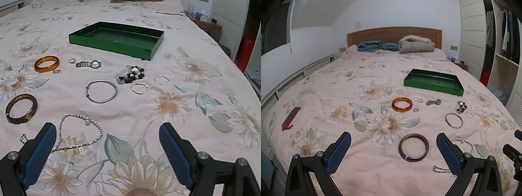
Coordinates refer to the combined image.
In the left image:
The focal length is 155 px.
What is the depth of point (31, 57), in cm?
45.2
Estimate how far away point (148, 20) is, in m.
0.815
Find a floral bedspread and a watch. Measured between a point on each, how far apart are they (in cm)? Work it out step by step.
Floral bedspread: at (173, 67), depth ≈ 39.0 cm
Watch: at (89, 63), depth ≈ 41.2 cm
Difference in the image plane ≈ 22.7 cm
Depth difference = 41.2 − 39.0 = 2.2 cm
Distance = √(difference in the image plane² + depth difference²) = √(22.7² + 2.2²) = 22.8 cm
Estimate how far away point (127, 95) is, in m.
0.313
